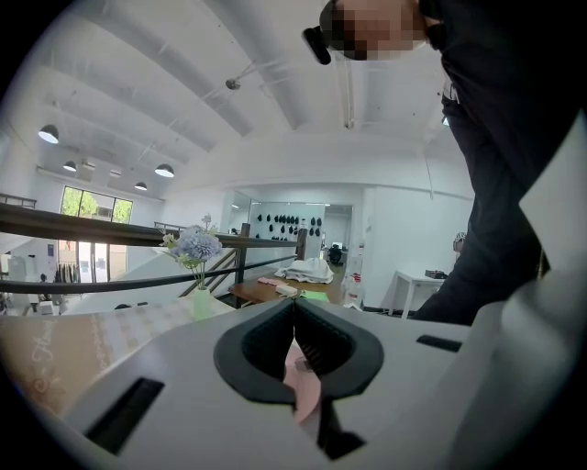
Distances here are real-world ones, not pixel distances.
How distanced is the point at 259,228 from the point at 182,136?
3777mm

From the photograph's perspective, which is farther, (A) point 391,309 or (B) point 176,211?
(B) point 176,211

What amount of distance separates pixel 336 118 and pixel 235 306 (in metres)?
3.510

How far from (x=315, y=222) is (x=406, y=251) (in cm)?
279.8

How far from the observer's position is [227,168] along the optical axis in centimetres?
338.8

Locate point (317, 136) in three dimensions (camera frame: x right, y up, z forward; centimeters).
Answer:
(53.9, 205.5, 261.1)

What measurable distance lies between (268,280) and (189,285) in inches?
73.66

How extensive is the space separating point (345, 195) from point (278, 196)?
2.151 metres

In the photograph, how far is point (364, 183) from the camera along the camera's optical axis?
221.7cm

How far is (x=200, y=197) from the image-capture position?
3.826 metres

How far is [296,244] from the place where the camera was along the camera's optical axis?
2.218 meters

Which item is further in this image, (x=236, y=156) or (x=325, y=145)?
(x=236, y=156)

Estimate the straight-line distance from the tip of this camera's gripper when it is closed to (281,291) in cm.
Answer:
71.3

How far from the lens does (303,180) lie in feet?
8.610

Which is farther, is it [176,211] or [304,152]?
[176,211]

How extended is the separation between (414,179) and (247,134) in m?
3.999

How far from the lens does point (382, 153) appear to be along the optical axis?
2131 mm

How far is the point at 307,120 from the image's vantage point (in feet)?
8.465

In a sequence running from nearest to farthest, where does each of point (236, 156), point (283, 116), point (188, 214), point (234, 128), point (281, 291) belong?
1. point (281, 291)
2. point (283, 116)
3. point (234, 128)
4. point (236, 156)
5. point (188, 214)

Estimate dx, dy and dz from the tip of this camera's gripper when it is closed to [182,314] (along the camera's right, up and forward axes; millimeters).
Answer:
(-380, -226, 247)

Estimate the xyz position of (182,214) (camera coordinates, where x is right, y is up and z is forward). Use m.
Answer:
(-3.844, 0.623, 4.118)

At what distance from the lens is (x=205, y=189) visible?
3781 mm

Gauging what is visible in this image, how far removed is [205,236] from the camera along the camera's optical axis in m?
0.286

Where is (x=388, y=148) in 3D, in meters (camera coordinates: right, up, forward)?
(1.814, 1.591, 2.090)

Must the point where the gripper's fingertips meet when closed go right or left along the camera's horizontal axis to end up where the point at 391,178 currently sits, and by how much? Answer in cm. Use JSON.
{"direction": "right", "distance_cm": 172.0}

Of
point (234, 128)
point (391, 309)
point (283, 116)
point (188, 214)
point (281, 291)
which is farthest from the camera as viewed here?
point (188, 214)

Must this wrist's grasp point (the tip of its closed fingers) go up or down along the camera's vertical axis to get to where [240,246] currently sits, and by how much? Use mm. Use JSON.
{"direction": "down", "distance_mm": 50}
